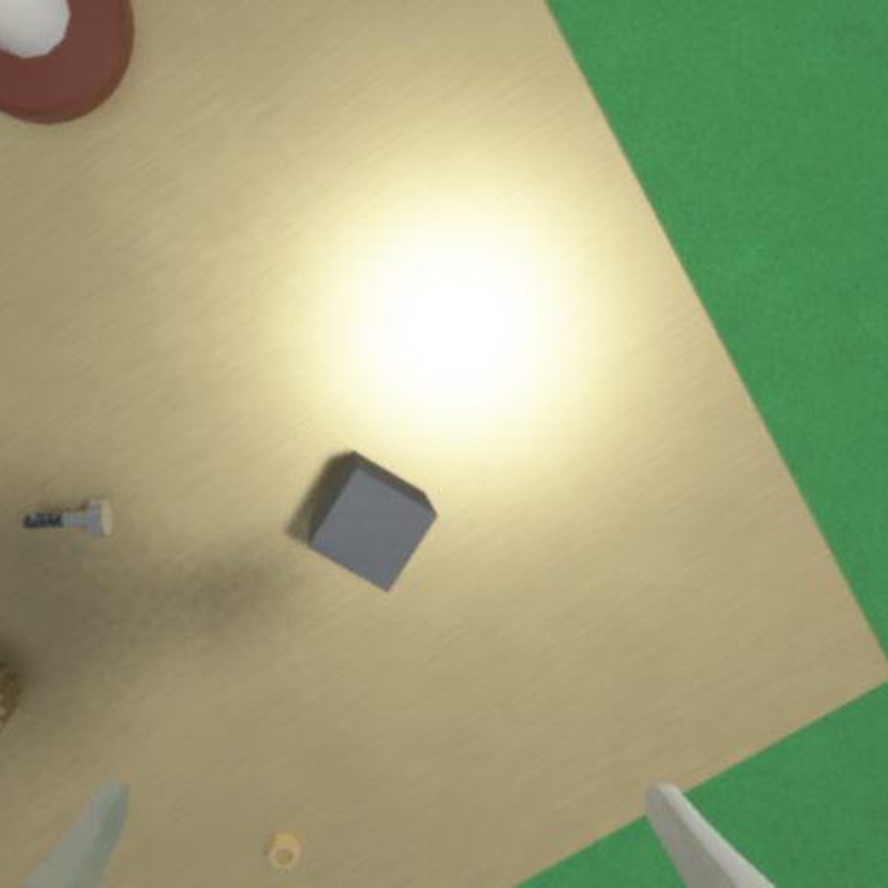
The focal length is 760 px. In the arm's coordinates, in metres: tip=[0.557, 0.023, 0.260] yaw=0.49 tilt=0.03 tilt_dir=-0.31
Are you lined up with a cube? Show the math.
Cube: pixel (370, 522)
Where the gripper would land: (347, 501)
Offset right in the image: about 0.011 m
Offset up in the image: about -0.011 m
Image right, in the arm's axes = (cos(yaw), sin(yaw)) = (cos(0.49), sin(0.49)) = (0.882, 0.471)
Image up, in the arm's axes = (-sin(yaw), cos(yaw)) = (-0.471, 0.882)
Move = offset right * image right + offset up * image up = 0.011 * (0.882, 0.471) + (-0.011) * (-0.471, 0.882) = (0.015, -0.005) m
Goal = tip + move = (0.557, 0.023) + (0.015, -0.005) = (0.572, 0.018) m
Distance to move = sqrt(0.015^2 + (-0.005)^2) = 0.016 m
Lined up (within 0.02 m)? 0.016 < 0.02, so yes
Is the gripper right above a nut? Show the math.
Nut: pixel (283, 844)
Where the gripper would land: (347, 501)
Offset right in the image: about -0.034 m
Offset up in the image: about -0.214 m
Image right, in the arm's axes = (cos(yaw), sin(yaw)) = (cos(0.49), sin(0.49)) = (0.882, 0.471)
Image up, in the arm's axes = (-sin(yaw), cos(yaw)) = (-0.471, 0.882)
Move = offset right * image right + offset up * image up = -0.034 * (0.882, 0.471) + (-0.214) * (-0.471, 0.882) = (0.071, -0.205) m
Goal = tip + move = (0.557, 0.023) + (0.071, -0.205) = (0.628, -0.182) m
Distance to move = sqrt(0.071^2 + (-0.205)^2) = 0.217 m
Lined up (within 0.02 m)? 0.217 >= 0.02, so no
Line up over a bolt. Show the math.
Bolt: pixel (91, 517)
Where the gripper would land: (347, 501)
Offset right in the image: about -0.131 m
Offset up in the image: about -0.015 m
Image right, in the arm's axes = (cos(yaw), sin(yaw)) = (cos(0.49), sin(0.49)) = (0.882, 0.471)
Image up, in the arm's axes = (-sin(yaw), cos(yaw)) = (-0.471, 0.882)
Move = offset right * image right + offset up * image up = -0.131 * (0.882, 0.471) + (-0.015) * (-0.471, 0.882) = (-0.108, -0.075) m
Goal = tip + move = (0.557, 0.023) + (-0.108, -0.075) = (0.449, -0.052) m
Distance to move = sqrt((-0.108)^2 + (-0.075)^2) = 0.131 m
Already lined up (within 0.02 m)? 0.131 >= 0.02, so no
